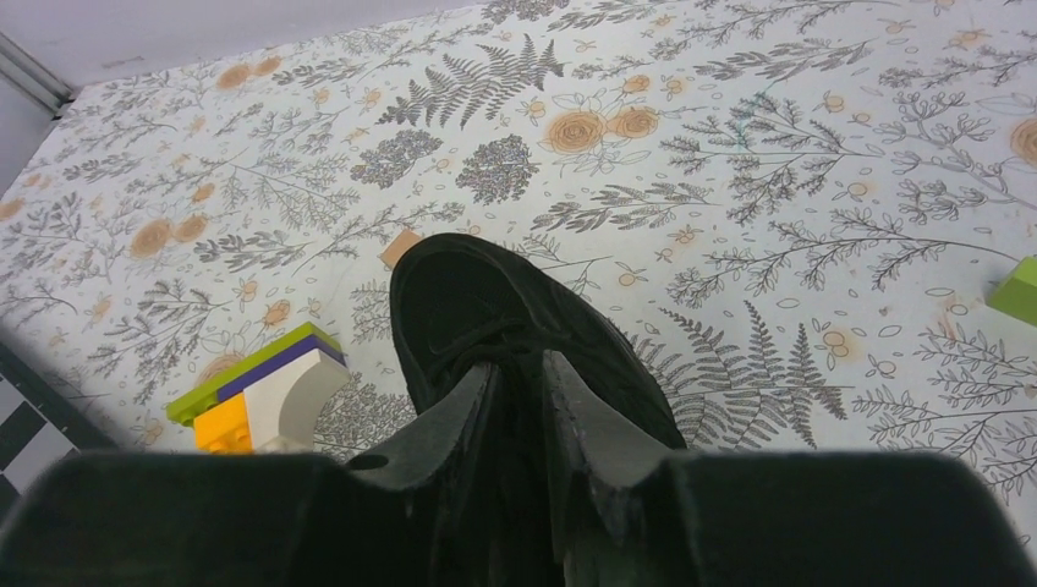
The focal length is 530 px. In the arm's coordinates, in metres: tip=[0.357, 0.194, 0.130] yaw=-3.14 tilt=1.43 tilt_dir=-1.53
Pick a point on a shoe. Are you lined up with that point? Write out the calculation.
Shoe: pixel (481, 308)
Where the gripper would land if lowered straight down: (595, 470)
Gap right in the image ≈ -0.036 m
Gap up in the image ≈ 0.057 m
Image right, in the arm's axes = (cos(yaw), sin(yaw)) = (cos(-3.14), sin(-3.14)) = (-1.000, -0.002)
Image up, in the arm's axes = (-sin(yaw), cos(yaw)) = (0.002, -1.000)
Move = gap right × image right + gap up × image up = -0.036 × (-1.000, -0.002) + 0.057 × (0.002, -1.000) = (0.036, -0.057) m
New position = tip + move = (0.357, 0.194) + (0.036, -0.057) = (0.393, 0.137) m
Length of the move = √(0.036² + (-0.057)²) = 0.067 m
Lined up (within 0.02 m)? 0.067 ≥ 0.02, so no
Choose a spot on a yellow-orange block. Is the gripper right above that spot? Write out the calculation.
Yellow-orange block: pixel (221, 433)
Where the gripper would land if lowered straight down: (595, 470)
Gap right in the image ≈ -0.194 m
Gap up in the image ≈ 0.023 m
Image right, in the arm's axes = (cos(yaw), sin(yaw)) = (cos(-3.14), sin(-3.14)) = (-1.000, -0.002)
Image up, in the arm's axes = (-sin(yaw), cos(yaw)) = (0.002, -1.000)
Move = gap right × image right + gap up × image up = -0.194 × (-1.000, -0.002) + 0.023 × (0.002, -1.000) = (0.194, -0.023) m
New position = tip + move = (0.357, 0.194) + (0.194, -0.023) = (0.551, 0.171) m
Length of the move = √(0.194² + (-0.023)²) = 0.195 m
Lined up (within 0.02 m)? 0.195 ≥ 0.02, so no
